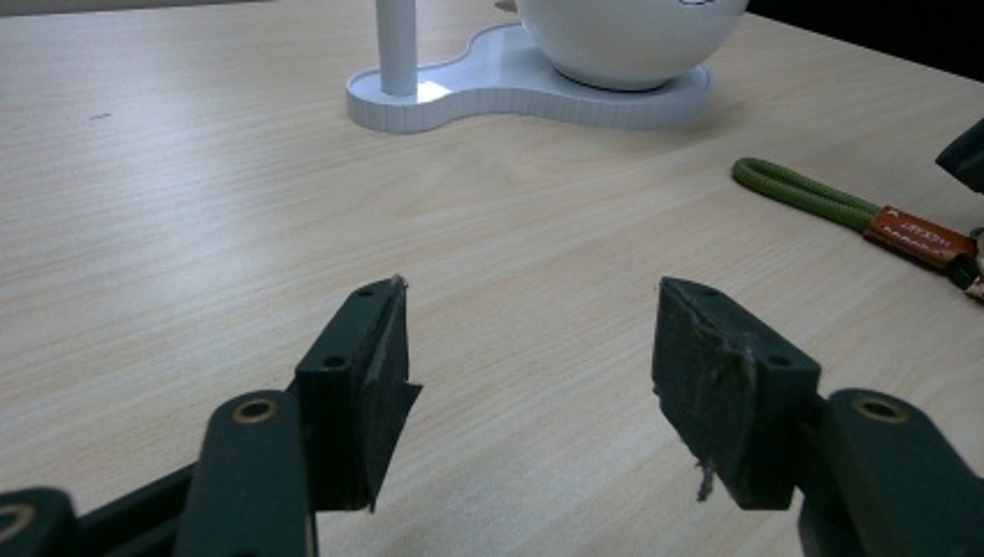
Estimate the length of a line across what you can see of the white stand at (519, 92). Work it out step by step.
Real span ≈ 17.5 cm
Edge pixels: (380, 62), (675, 126)
Span in the image = sqrt((675 - 380)^2 + (126 - 62)^2) = 302 px
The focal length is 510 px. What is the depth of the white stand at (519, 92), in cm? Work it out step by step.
Depth = focal length * real span / span in the image = 510 * 17.5 / 302 = 29.6 cm
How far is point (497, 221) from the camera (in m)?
0.21
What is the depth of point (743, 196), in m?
0.25
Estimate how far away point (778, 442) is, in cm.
7.0
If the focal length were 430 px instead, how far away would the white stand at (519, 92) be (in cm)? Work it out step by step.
Depth = focal length * real span / span in the image = 430 * 17.5 / 302 = 24.9 cm
